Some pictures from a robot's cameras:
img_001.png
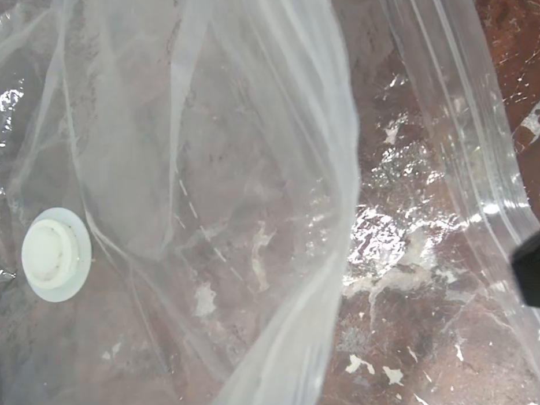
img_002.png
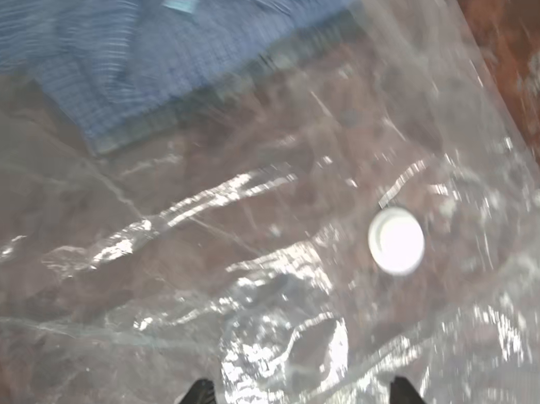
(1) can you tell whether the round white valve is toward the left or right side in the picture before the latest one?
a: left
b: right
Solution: a
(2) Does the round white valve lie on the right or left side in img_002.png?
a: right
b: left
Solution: a
